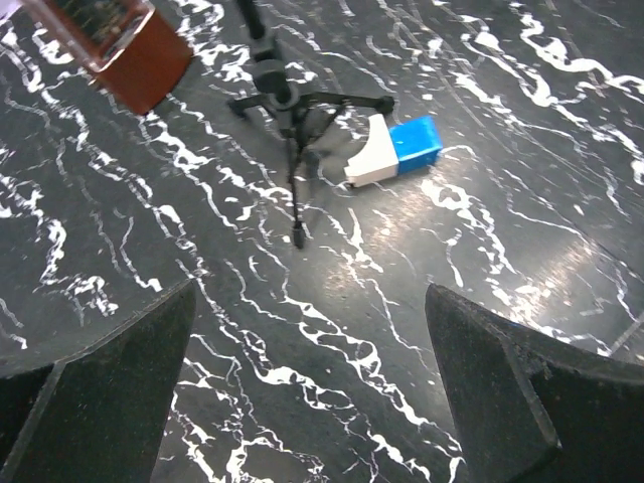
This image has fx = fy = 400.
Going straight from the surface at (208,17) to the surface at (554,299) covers 17 inches.
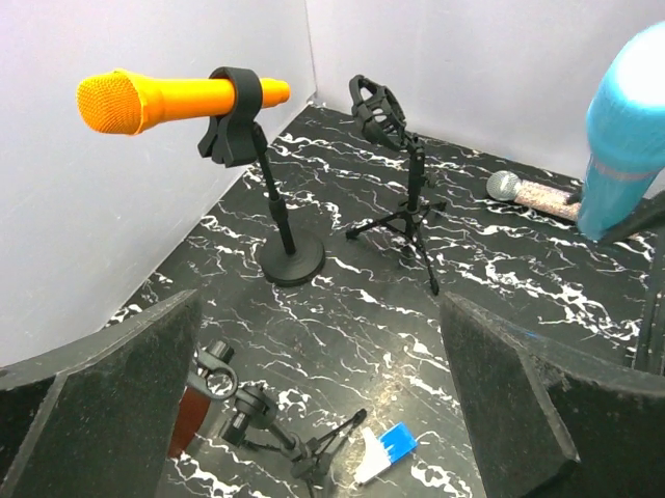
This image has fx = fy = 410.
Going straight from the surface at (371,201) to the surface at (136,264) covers 16 inches.
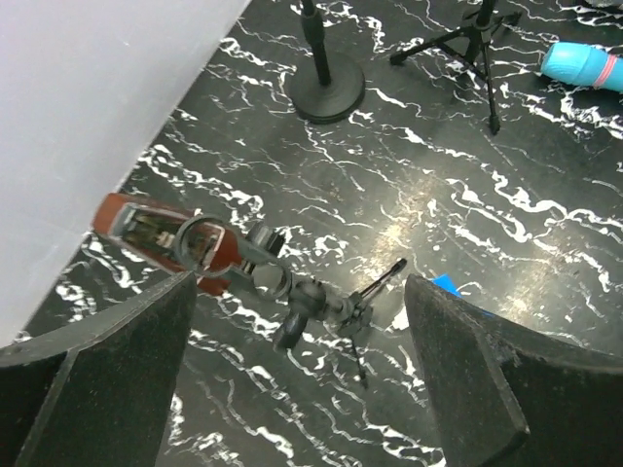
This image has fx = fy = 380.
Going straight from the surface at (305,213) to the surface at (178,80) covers 11 inches.
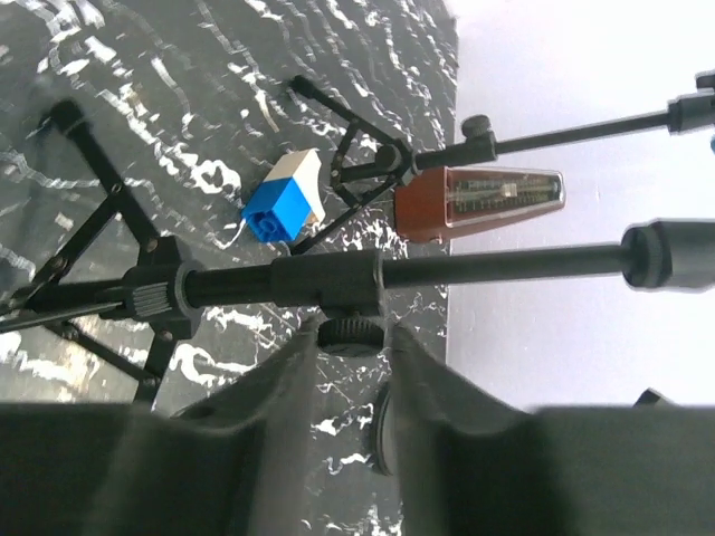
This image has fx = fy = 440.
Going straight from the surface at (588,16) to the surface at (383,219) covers 23 inches.
